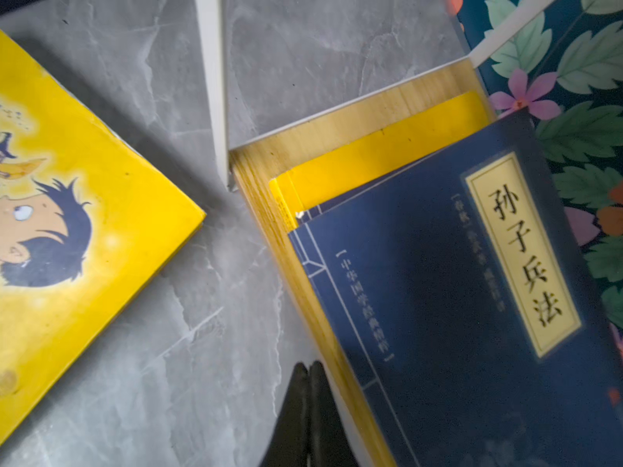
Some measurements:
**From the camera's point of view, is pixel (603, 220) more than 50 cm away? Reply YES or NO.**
NO

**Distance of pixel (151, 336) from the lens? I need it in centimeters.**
About 14.4 cm

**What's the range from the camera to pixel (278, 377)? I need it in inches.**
About 6.5 in

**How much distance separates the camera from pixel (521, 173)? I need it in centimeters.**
About 13.0 cm

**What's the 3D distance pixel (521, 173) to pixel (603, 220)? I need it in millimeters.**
About 198 mm

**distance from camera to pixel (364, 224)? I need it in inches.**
About 4.5 in

